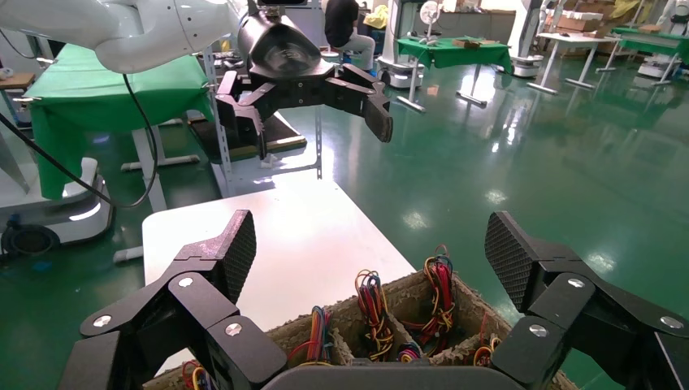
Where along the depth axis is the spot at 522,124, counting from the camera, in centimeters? 360.3
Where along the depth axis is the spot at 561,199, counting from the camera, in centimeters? 246.3
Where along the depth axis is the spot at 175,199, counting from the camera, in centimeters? 204.3
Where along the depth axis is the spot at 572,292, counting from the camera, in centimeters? 9.3
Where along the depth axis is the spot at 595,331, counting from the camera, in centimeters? 9.2
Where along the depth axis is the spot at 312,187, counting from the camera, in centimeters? 111.7
